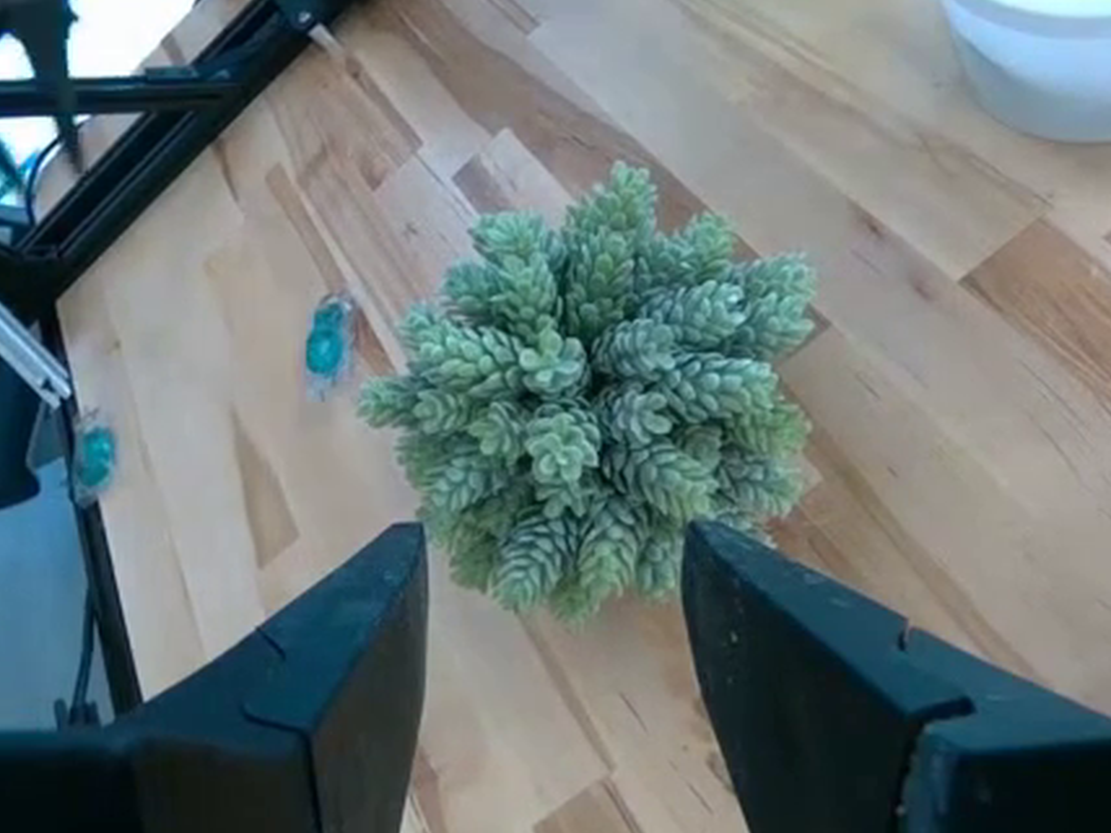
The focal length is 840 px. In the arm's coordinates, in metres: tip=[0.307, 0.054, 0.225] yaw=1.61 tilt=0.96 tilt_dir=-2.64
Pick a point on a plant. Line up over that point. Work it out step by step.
Plant: pixel (603, 426)
Where the gripper would land: (885, 726)
Error right in the image ≈ -0.044 m
Error up in the image ≈ 0.077 m
Image right, in the arm's axes = (cos(yaw), sin(yaw)) = (cos(1.61), sin(1.61)) = (-0.039, 0.999)
Image up, in the arm's axes = (-sin(yaw), cos(yaw)) = (-0.999, -0.039)
Move = error right × image right + error up × image up = -0.044 × (-0.039, 0.999) + 0.077 × (-0.999, -0.039) = (-0.075, -0.047) m
New position = tip + move = (0.307, 0.054) + (-0.075, -0.047) = (0.232, 0.007) m
Length of the move = √((-0.075)² + (-0.047)²) = 0.089 m
Lined up before moving (within 0.02 m)? 0.089 ≥ 0.02, so no
